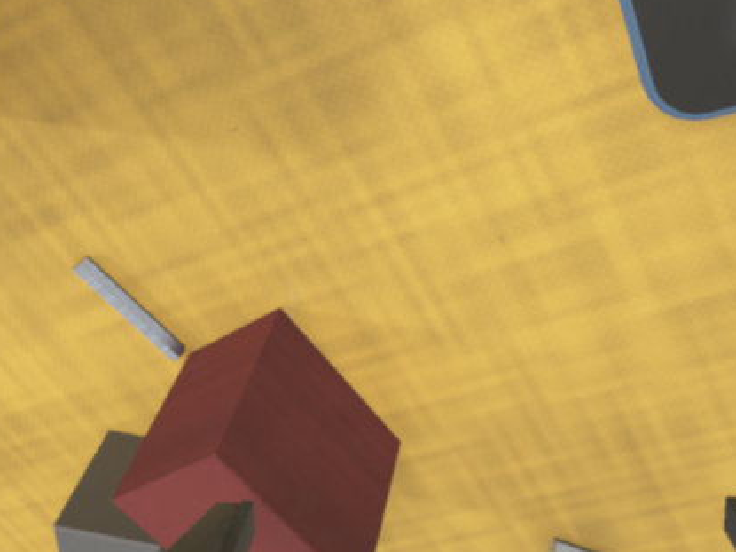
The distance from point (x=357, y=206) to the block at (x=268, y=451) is 5.2cm.
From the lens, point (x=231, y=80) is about 18.5cm away.
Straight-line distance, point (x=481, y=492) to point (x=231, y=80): 11.8cm.
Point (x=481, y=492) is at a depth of 23.8cm.
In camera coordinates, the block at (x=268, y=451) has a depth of 19.2cm.
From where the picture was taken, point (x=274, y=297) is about 21.4cm away.
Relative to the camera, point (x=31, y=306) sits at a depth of 23.0cm.
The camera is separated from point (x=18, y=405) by 25.1cm.
